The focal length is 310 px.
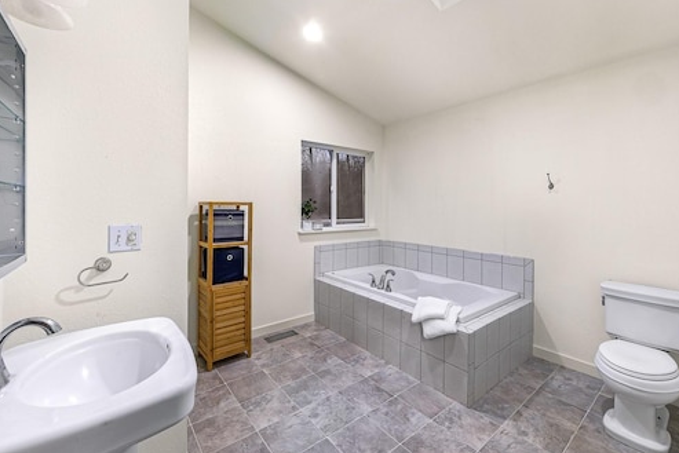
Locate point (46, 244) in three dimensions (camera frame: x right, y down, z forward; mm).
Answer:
(-1090, 59, 1194)

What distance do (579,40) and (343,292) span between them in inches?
104

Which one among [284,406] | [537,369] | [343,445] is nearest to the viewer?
[343,445]

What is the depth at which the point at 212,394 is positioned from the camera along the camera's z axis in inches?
85.6

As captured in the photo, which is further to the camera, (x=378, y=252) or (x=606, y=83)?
(x=378, y=252)

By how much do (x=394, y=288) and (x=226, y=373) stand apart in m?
1.84

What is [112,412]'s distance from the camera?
2.40ft

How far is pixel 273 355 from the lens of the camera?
105 inches

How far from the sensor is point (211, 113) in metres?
2.61

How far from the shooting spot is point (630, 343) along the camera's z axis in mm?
1889

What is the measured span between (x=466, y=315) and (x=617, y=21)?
2.09 m

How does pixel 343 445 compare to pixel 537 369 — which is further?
pixel 537 369

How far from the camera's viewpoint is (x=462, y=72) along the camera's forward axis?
253 centimetres

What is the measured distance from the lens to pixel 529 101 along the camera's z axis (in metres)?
2.50

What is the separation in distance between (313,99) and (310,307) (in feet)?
7.25

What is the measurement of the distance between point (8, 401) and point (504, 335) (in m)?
2.54

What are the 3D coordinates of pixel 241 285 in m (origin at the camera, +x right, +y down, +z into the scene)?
(-0.78, 0.46, 2.58)

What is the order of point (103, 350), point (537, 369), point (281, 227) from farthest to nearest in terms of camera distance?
point (281, 227)
point (537, 369)
point (103, 350)

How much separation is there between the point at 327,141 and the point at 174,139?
6.95 feet

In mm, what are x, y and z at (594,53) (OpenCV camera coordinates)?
(1776, -1214, 2018)

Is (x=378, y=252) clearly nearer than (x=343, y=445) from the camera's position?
No

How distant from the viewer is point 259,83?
2851 mm

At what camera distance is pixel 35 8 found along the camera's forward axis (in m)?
0.88
